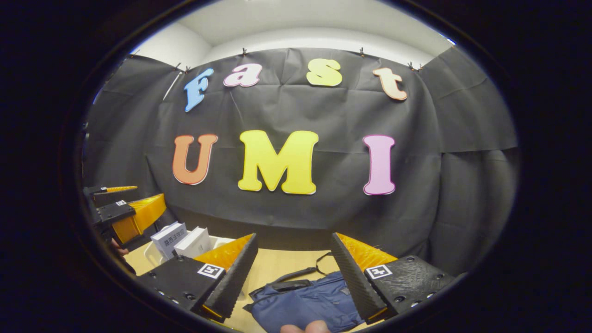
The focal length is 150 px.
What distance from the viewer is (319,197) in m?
0.65

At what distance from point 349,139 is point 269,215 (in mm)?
531

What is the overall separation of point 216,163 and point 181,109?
0.46 m

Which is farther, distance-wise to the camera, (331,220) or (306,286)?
(331,220)

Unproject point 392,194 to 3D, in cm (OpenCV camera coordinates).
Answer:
(47.6, 7.1, 61.8)

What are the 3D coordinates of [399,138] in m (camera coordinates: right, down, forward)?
(0.519, -0.232, 0.589)

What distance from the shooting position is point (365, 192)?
0.63 meters

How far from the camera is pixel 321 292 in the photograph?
0.38 meters

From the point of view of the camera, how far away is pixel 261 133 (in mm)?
669

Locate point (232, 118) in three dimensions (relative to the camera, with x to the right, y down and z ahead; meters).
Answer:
(-0.312, -0.367, 0.682)

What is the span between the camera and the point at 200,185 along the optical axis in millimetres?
673

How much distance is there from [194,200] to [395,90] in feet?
4.14

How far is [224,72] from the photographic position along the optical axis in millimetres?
652

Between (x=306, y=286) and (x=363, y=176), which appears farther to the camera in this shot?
(x=363, y=176)

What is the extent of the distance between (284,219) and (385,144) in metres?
0.61

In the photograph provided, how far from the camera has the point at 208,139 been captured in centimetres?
66.9

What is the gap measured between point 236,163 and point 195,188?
27.2cm

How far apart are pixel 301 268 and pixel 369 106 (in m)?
0.92

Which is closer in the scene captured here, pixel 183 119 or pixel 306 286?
pixel 306 286

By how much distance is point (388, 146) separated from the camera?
601mm

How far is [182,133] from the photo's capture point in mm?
650
